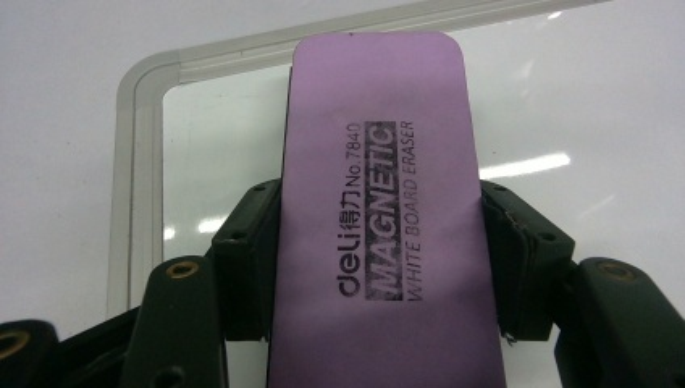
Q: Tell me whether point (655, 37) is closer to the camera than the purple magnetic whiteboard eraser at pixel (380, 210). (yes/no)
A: no
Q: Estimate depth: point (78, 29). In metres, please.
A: Approximately 0.170 m.
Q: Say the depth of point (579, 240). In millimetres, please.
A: Roughly 110 mm from the viewpoint.
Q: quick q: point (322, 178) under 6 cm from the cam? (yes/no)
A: no
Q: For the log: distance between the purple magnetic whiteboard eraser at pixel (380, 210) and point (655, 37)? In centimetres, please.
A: About 14.0 cm.
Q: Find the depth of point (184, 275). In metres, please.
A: Depth: 0.062 m.
